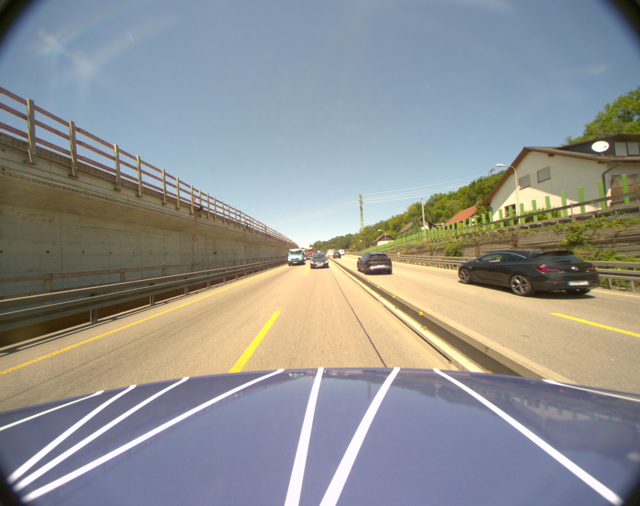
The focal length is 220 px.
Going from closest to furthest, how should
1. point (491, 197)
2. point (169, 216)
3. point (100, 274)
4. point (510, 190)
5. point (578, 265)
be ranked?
1. point (578, 265)
2. point (100, 274)
3. point (169, 216)
4. point (510, 190)
5. point (491, 197)

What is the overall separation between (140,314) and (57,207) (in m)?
4.82

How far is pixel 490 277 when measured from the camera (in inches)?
321

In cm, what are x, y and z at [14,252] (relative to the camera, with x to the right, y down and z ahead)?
(-932, -9, 683)

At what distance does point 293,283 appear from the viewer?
12.7 meters

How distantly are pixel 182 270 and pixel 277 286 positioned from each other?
7.69 metres

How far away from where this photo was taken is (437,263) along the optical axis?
60.4 ft

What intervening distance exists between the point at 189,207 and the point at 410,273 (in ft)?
50.5

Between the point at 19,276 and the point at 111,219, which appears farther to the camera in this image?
the point at 111,219

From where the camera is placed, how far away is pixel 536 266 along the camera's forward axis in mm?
6490

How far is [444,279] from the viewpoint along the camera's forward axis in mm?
12261

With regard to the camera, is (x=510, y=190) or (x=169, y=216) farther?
(x=510, y=190)

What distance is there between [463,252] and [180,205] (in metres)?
19.5

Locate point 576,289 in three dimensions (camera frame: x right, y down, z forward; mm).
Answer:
(6139, 816, 5395)

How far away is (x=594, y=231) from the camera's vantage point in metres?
8.85

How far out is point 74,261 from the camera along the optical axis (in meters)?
8.46

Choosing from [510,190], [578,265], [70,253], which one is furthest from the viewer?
[510,190]

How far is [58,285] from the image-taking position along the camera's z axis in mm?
7886

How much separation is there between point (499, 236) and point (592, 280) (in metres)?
9.67

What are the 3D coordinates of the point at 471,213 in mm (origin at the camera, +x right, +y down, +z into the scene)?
(32004, -8860, 47847)

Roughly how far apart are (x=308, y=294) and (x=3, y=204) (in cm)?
955

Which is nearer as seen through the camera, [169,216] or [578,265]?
[578,265]

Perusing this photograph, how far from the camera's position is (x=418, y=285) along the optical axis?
10589mm
